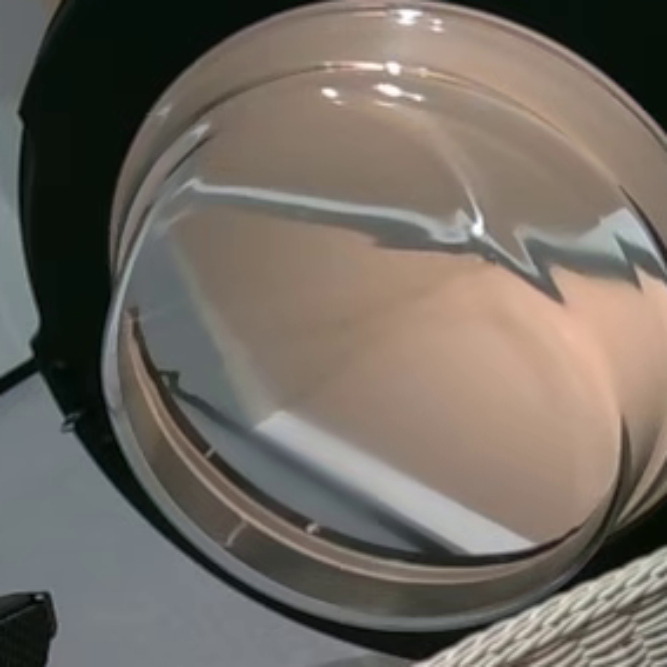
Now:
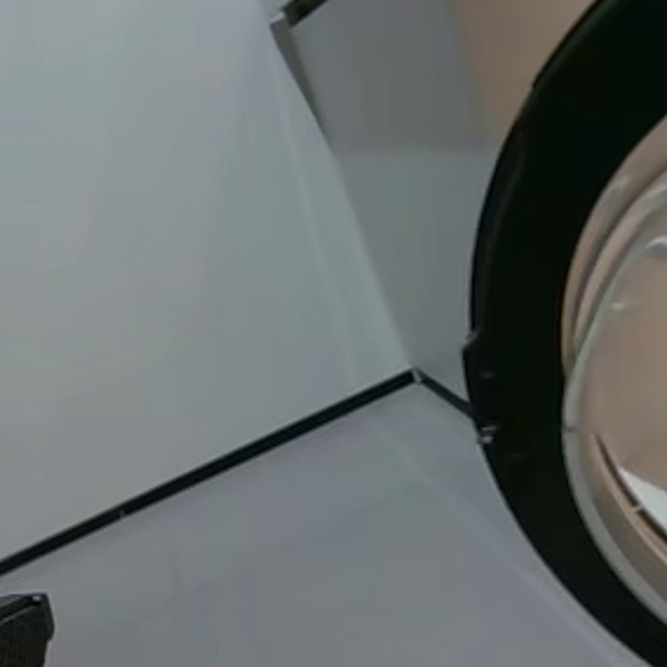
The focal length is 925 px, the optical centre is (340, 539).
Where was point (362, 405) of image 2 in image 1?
[36, 368]
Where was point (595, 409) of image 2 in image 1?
[154, 388]
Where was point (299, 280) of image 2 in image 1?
out of view
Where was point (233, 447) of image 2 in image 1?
out of view
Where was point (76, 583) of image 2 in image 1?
out of view
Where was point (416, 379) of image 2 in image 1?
hidden
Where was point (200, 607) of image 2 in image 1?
out of view
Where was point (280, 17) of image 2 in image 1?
out of view
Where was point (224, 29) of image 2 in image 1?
out of view
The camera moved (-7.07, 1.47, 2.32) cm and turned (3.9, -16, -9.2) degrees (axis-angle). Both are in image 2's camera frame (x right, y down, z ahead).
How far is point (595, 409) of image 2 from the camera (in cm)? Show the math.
In image 1: (154, 388)
Lens distortion: small
Corrected for the turn = (154, 388) rotated by (-3.9, 16, 9.2) degrees = (435, 447)
Shift in x = 435 − 595 = -160 px
Pixels from centre = 435 − 340 = 95 px
Depth = (focal length × move right − pixels from centre × move ahead) ÷ shift = (925 × (-7.07) − 95 × 2.32) ÷ (-160) = (-6539.75 − 220.4) ÷ (-160) = -6760.15 ÷ (-160) = 42.3 cm
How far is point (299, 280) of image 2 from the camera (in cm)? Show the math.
In image 1: out of view, so can't triangulate
Estimated depth ≈ 175.5 cm
